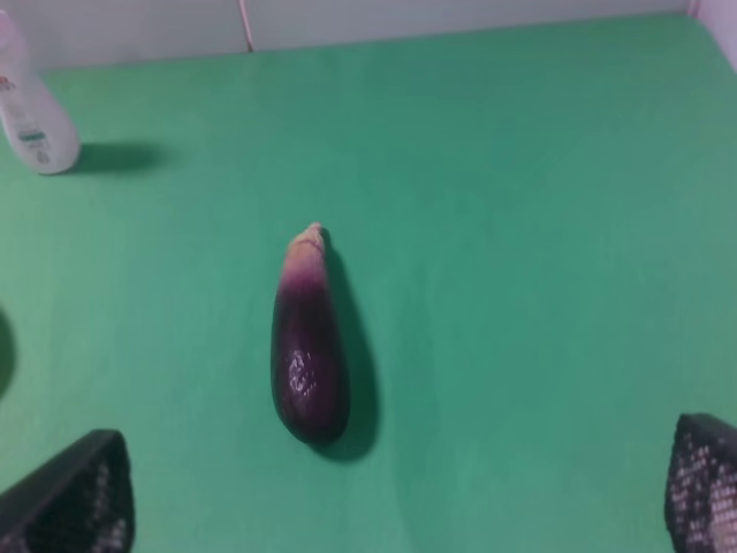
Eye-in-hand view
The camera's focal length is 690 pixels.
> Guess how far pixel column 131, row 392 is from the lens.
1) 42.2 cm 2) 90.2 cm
1
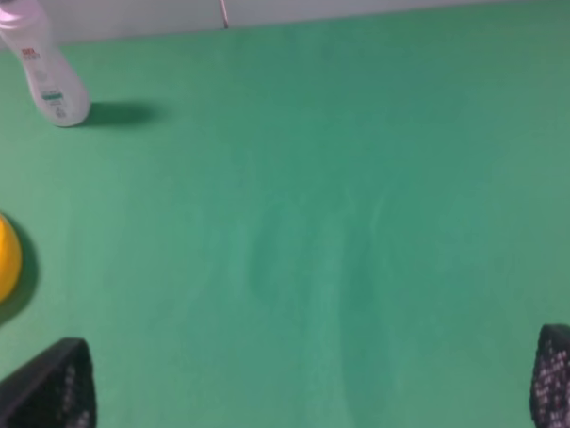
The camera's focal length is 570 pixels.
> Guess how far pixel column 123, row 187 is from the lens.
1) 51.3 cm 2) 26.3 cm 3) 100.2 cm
1
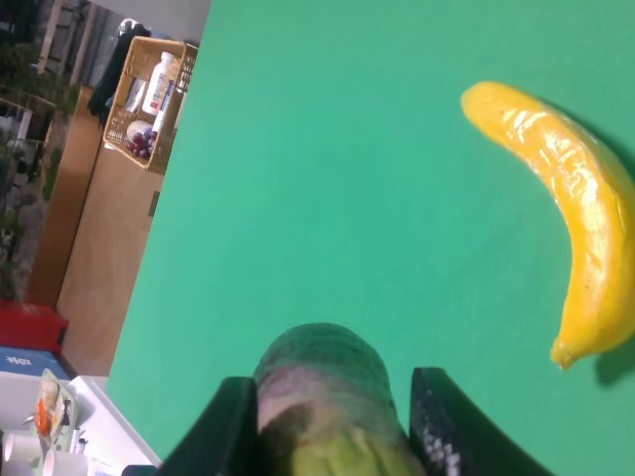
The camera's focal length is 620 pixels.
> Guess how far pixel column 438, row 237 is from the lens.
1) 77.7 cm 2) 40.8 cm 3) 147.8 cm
2
